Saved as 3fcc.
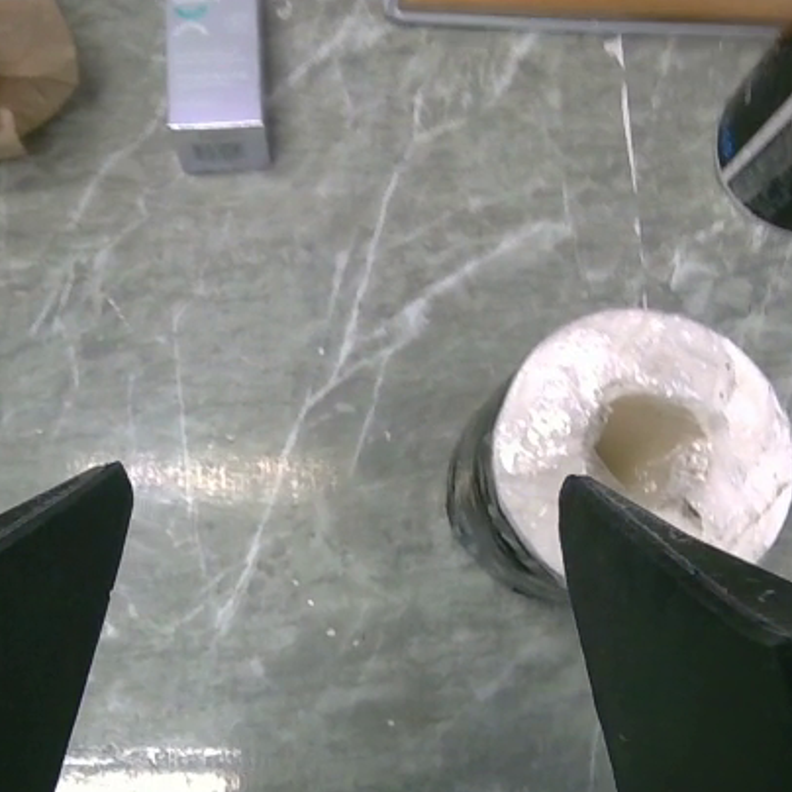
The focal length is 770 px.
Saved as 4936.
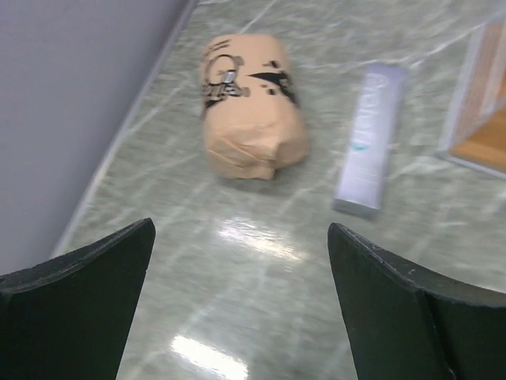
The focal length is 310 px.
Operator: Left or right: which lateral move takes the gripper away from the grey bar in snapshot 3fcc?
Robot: right
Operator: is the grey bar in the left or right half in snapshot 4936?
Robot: right
